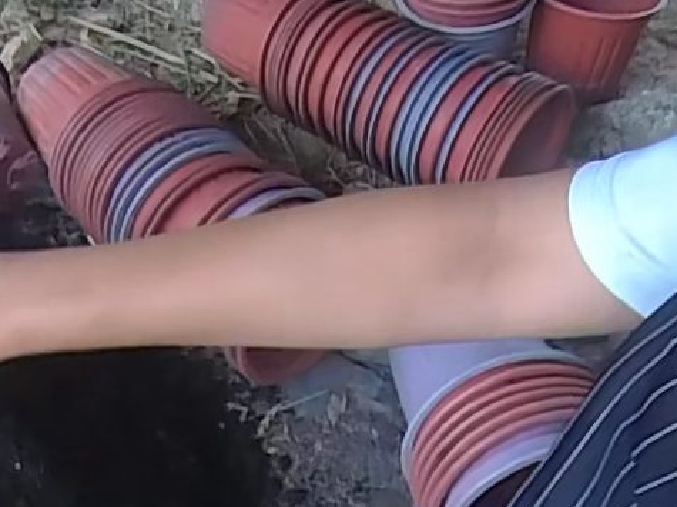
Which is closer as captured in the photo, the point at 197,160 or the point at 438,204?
the point at 438,204

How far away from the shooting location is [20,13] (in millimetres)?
1235

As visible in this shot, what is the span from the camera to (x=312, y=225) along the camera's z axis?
0.349m

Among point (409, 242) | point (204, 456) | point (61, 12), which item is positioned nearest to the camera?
point (409, 242)

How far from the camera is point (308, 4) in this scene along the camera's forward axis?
0.889 meters

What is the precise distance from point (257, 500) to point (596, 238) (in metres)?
0.449

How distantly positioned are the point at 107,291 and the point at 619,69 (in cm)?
89.2

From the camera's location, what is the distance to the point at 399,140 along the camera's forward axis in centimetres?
86.8

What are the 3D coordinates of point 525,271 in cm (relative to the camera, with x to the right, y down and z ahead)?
(7.9, 0.7, 33.8)

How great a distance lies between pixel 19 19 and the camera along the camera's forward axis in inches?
48.63

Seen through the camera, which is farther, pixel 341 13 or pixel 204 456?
pixel 341 13

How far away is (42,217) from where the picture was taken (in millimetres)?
896

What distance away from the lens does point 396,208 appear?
34.8 cm

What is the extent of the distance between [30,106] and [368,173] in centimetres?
40.0

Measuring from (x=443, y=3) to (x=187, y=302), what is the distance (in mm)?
730

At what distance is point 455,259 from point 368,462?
411 millimetres

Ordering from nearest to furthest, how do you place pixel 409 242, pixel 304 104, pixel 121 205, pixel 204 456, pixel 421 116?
1. pixel 409 242
2. pixel 204 456
3. pixel 121 205
4. pixel 421 116
5. pixel 304 104

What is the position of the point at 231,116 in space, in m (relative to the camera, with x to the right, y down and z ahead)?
(-0.136, -0.175, 1.004)

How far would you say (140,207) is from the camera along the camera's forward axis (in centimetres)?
73.4

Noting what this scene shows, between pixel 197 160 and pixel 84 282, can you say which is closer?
pixel 84 282

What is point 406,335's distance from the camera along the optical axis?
0.364 metres

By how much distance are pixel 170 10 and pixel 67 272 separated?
0.983 m

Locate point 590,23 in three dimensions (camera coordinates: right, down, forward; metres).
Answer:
(0.309, -0.283, 0.982)
